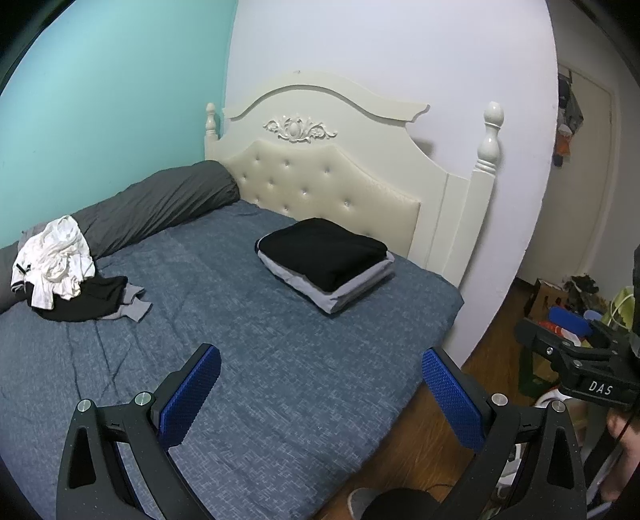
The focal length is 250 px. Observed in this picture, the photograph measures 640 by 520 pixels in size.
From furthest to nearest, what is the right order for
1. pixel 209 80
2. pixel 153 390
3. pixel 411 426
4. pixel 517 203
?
pixel 209 80, pixel 411 426, pixel 517 203, pixel 153 390

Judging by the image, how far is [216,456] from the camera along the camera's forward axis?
0.30m

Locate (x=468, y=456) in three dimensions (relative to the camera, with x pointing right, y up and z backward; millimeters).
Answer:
(582, -721, -627)

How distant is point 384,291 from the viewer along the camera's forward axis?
672mm

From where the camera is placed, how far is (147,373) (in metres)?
0.41

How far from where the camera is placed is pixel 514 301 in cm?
146.6

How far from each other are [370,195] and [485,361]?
3.410ft

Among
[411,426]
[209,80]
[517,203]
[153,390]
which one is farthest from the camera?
[209,80]

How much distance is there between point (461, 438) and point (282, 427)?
0.38m

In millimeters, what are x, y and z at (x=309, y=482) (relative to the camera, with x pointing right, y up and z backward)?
(-15, -324, -277)

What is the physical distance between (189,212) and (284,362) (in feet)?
2.86

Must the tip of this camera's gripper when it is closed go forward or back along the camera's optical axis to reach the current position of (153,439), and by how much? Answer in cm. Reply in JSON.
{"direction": "back", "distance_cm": 8.4}

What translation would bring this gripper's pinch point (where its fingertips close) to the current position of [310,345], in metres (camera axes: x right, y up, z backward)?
(-0.019, -0.126, -0.397)

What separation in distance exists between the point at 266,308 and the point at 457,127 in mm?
794

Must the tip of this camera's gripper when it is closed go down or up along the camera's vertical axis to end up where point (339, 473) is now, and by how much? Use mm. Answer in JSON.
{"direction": "down", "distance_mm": 286}

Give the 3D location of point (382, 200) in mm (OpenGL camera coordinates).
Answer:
(205, 233, -766)

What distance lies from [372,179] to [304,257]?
0.38 m

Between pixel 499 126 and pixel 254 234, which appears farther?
pixel 254 234

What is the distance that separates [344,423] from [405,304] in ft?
1.20

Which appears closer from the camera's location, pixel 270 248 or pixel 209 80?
pixel 270 248

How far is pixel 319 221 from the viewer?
746 mm

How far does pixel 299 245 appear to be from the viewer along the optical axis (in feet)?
2.15

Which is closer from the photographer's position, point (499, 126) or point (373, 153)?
point (499, 126)

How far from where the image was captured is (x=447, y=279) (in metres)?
0.73

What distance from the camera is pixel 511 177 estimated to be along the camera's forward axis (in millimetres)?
545

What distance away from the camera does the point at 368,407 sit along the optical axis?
39.7cm

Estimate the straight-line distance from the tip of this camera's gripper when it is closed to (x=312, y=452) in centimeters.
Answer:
32.5
